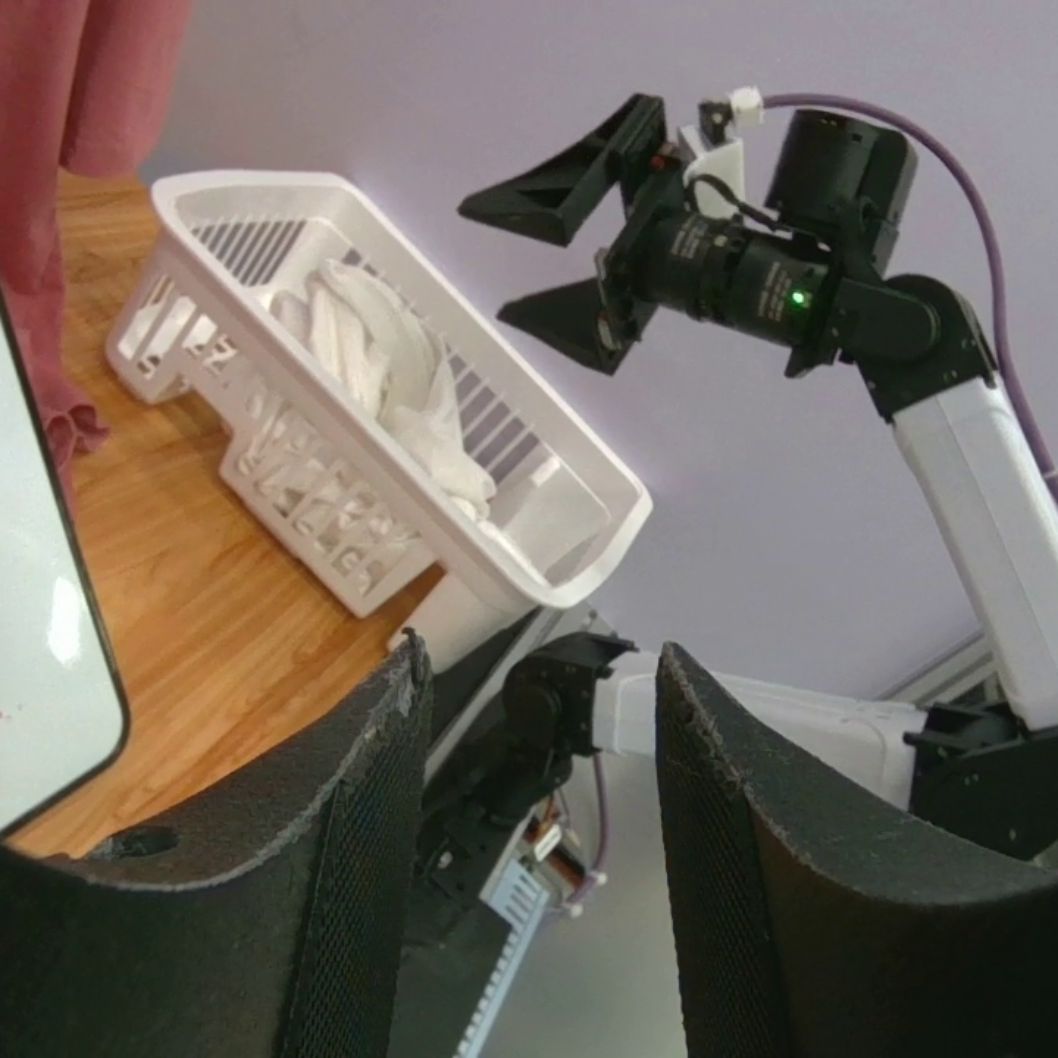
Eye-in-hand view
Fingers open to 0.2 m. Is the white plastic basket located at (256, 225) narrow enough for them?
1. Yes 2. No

2. No

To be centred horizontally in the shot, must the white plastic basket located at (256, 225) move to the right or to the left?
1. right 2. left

1. right

